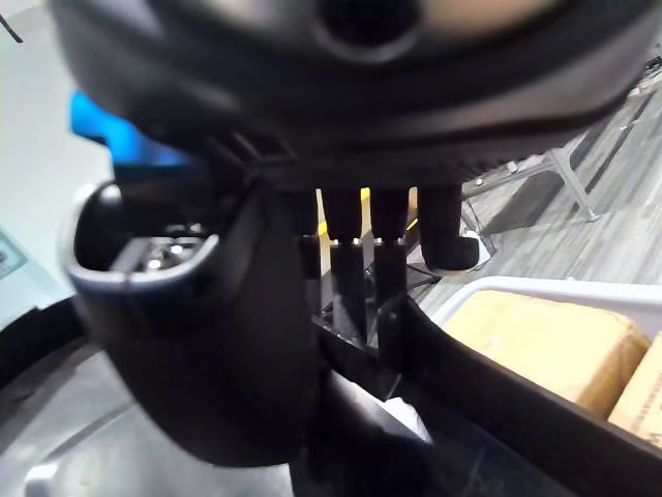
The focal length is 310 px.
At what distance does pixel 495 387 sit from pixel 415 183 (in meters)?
0.051

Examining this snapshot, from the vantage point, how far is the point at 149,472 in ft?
0.415

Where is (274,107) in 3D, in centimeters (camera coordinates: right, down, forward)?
(-0.9, -2.2, 4.7)

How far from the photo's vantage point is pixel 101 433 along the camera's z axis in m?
0.106

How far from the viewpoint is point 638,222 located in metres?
1.002

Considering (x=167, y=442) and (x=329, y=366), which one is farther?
(x=167, y=442)

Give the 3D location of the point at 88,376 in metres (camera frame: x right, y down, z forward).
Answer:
(-0.103, 0.050, 0.129)

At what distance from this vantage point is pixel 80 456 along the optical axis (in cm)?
10.2

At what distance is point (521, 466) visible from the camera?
69 mm

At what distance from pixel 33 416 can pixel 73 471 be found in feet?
0.133

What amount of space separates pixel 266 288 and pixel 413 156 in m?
0.037

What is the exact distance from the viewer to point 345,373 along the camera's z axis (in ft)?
0.307

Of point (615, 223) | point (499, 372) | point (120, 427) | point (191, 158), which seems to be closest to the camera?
point (191, 158)

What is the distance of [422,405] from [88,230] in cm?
8.6

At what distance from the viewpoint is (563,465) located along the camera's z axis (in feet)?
0.212

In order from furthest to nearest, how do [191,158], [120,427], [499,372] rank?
[120,427]
[499,372]
[191,158]

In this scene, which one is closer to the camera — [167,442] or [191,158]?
[191,158]

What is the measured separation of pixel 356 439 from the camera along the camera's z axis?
0.264ft

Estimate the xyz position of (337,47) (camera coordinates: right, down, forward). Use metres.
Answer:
(0.000, -0.028, 0.042)

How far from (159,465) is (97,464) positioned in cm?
3.4

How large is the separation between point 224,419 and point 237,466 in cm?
1.7

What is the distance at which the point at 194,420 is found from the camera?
0.191ft
